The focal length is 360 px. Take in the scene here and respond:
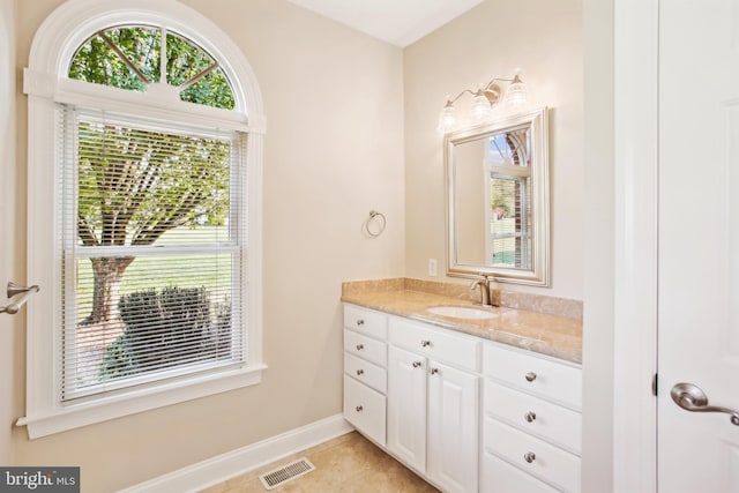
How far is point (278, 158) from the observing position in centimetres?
215

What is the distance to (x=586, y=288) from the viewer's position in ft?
3.60

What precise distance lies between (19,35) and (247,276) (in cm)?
139

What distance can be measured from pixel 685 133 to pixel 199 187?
6.48 feet

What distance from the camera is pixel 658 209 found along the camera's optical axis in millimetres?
956

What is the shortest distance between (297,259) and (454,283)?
101 centimetres

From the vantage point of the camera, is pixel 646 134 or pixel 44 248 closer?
pixel 646 134

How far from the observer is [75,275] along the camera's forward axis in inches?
63.9

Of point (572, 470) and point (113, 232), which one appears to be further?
point (113, 232)

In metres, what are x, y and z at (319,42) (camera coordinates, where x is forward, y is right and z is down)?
(2.31, -0.32, -1.29)

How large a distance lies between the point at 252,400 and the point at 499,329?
1446 mm

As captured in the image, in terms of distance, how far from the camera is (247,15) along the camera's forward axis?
2033mm

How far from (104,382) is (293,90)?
1.83m

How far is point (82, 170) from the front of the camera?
1.63 m

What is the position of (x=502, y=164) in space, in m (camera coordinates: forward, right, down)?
(2.07, 0.76, -0.46)

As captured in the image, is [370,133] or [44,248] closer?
[44,248]

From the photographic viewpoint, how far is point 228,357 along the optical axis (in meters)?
2.04

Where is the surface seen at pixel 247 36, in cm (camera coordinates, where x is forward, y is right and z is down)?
(204, -68, -117)

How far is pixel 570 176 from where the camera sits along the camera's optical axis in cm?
177

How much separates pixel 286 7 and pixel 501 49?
1284mm

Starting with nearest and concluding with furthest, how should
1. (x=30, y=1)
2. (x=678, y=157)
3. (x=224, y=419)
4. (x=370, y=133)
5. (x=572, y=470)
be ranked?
1. (x=678, y=157)
2. (x=572, y=470)
3. (x=30, y=1)
4. (x=224, y=419)
5. (x=370, y=133)

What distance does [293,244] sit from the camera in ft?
7.30

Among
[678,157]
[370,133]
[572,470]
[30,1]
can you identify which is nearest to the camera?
[678,157]
